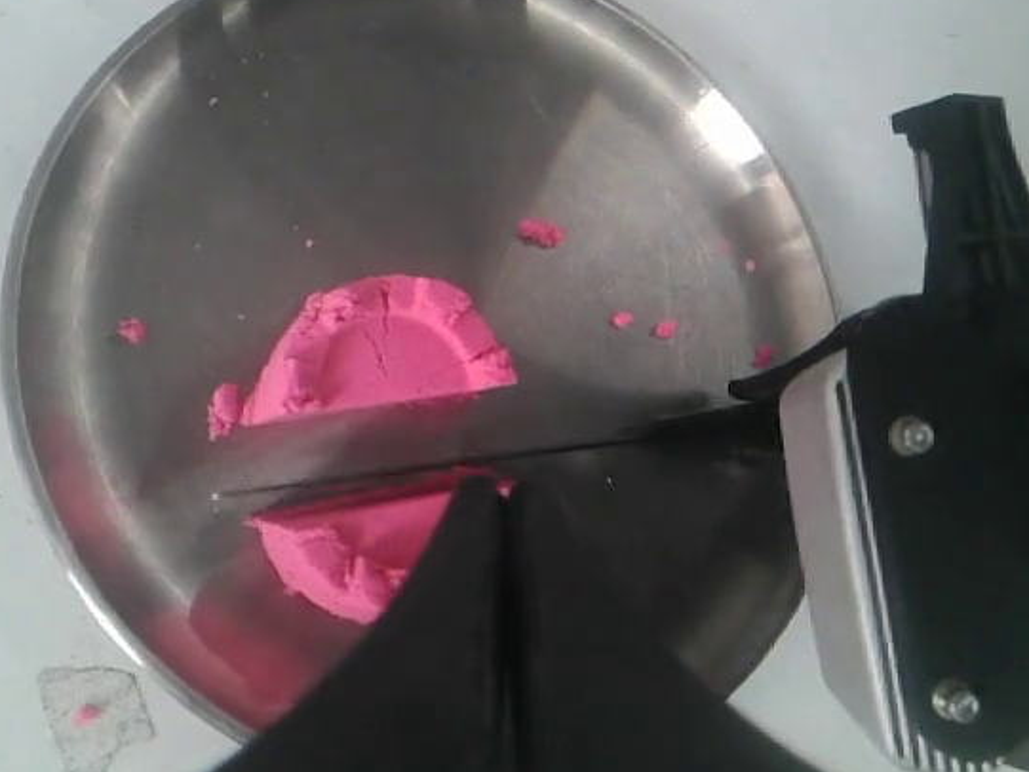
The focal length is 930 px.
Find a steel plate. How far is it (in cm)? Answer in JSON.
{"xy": [379, 101], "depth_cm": 30.7}
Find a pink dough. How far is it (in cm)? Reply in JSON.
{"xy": [385, 339], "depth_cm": 25.4}
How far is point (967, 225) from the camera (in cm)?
18.2
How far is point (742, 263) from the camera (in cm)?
33.7
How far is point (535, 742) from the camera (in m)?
0.066
